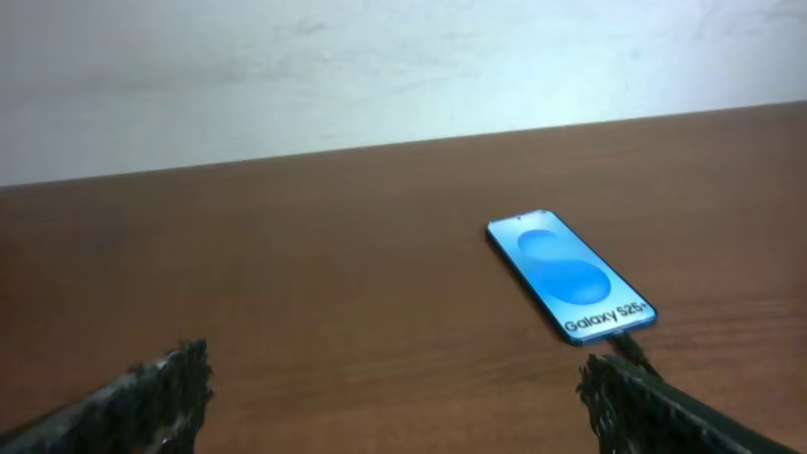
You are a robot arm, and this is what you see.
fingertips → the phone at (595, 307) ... 27 centimeters.
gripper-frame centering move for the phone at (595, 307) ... Right by 15 centimeters, down by 12 centimeters.
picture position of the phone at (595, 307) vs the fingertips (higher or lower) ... Higher.
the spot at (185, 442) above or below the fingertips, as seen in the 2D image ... Below.
